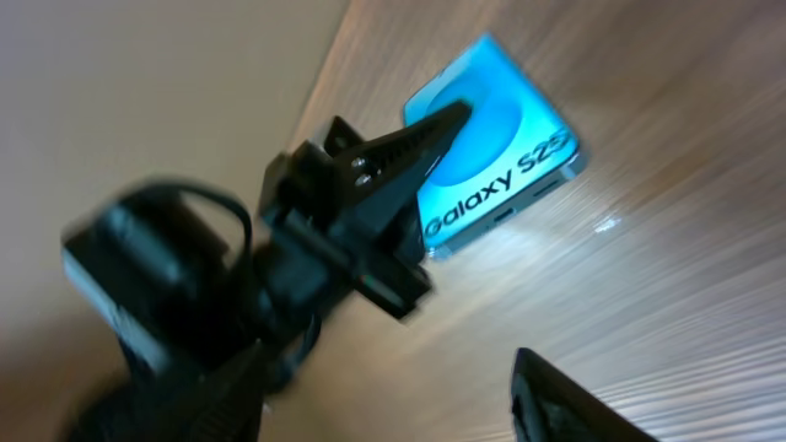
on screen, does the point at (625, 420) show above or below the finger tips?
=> Below
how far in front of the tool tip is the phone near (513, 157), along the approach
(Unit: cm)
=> 9 centimeters
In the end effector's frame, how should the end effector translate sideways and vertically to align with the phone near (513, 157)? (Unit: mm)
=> Right 52 millimeters, then up 26 millimeters
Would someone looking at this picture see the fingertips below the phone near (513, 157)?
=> Yes
